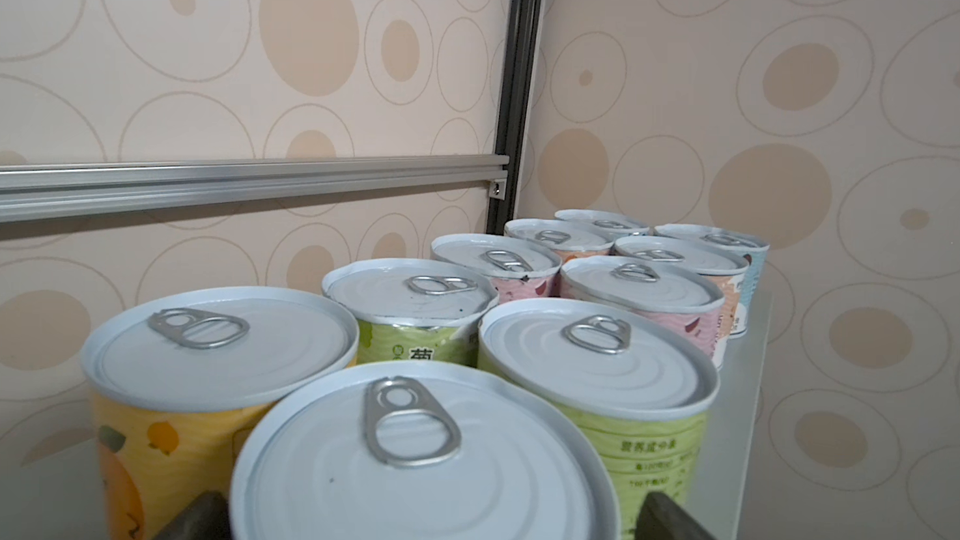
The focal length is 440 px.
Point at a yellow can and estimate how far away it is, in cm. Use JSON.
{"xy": [423, 519], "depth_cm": 7.8}
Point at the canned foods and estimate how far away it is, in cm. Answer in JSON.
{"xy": [592, 363], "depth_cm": 14.0}
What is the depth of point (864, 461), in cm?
44.8
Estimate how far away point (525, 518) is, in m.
0.081
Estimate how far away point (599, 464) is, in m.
0.090
